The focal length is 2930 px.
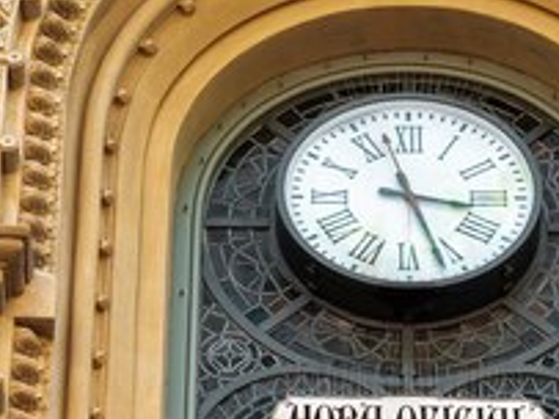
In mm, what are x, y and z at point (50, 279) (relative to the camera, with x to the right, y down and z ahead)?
(-1053, 323, 13588)

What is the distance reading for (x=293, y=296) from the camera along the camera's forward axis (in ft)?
48.2

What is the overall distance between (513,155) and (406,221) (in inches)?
28.5

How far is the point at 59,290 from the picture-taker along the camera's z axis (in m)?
13.7

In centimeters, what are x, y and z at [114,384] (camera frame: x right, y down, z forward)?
(-78, 82, 1388)

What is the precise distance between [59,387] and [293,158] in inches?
80.8

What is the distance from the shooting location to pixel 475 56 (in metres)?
15.6

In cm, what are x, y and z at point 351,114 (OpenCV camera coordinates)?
(37, -49, 1522)

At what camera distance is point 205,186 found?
15.1 m

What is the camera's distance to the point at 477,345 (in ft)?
47.6

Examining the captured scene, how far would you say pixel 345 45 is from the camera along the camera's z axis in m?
15.6

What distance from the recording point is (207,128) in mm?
15350

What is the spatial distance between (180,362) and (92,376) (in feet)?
2.20

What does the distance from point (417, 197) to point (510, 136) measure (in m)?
0.70

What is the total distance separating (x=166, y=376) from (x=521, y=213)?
199cm

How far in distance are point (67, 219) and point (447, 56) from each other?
260 cm

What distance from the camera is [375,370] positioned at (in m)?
14.4

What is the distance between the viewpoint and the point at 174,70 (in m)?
15.2
